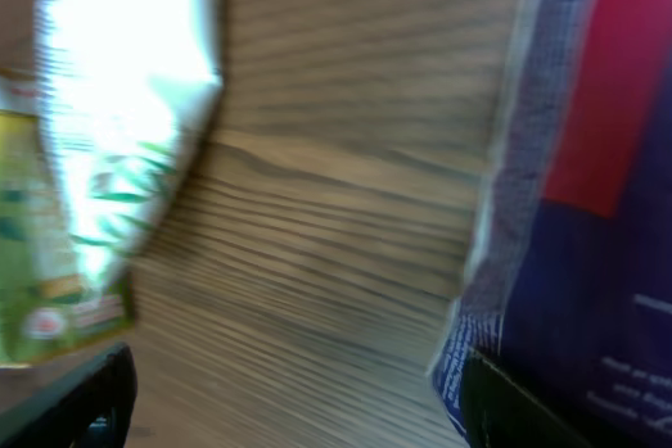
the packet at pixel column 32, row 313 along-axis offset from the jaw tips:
7.3 cm
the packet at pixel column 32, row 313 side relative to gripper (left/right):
left
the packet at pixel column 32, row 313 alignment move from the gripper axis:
left by 11.5 cm, down by 4.3 cm
